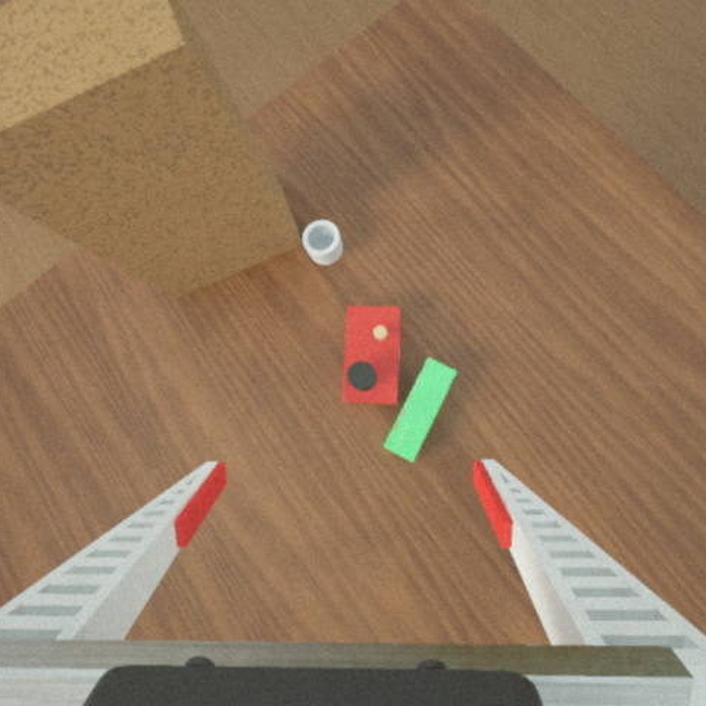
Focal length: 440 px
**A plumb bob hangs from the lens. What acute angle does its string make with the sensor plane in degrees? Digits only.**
77

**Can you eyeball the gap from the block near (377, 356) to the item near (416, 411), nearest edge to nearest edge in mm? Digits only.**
5

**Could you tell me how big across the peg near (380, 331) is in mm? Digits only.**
10

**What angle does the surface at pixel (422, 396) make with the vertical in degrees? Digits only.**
90

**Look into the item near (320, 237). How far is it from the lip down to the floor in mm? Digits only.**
20

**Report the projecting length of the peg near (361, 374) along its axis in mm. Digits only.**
19

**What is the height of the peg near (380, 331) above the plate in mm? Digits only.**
9

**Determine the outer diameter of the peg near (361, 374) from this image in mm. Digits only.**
21

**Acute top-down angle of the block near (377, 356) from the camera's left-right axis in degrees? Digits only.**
87

